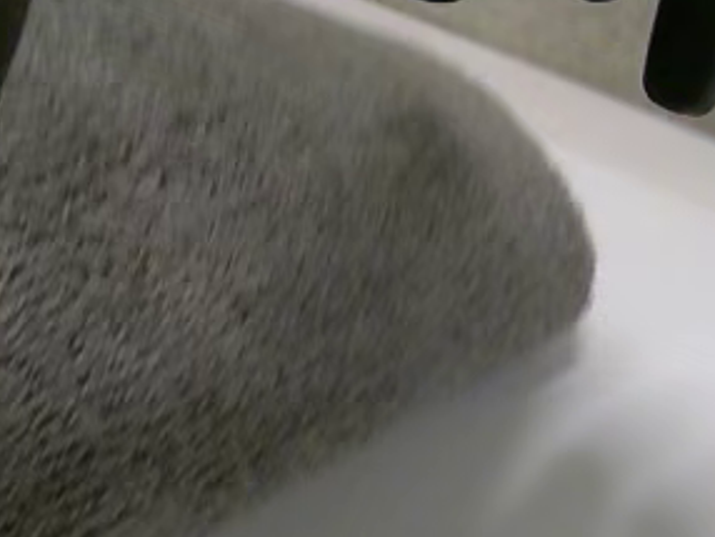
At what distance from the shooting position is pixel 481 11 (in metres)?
0.687

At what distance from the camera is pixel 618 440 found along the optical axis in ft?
0.921

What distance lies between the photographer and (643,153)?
0.525 meters

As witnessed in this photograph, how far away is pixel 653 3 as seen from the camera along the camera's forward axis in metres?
0.613

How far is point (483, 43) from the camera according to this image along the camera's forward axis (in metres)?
0.687

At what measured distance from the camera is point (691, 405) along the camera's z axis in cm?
30.1

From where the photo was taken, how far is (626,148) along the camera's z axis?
528 millimetres

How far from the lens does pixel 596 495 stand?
0.842 ft

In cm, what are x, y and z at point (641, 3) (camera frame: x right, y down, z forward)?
(17.6, -16.3, 61.7)

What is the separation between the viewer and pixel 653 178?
1.606 ft
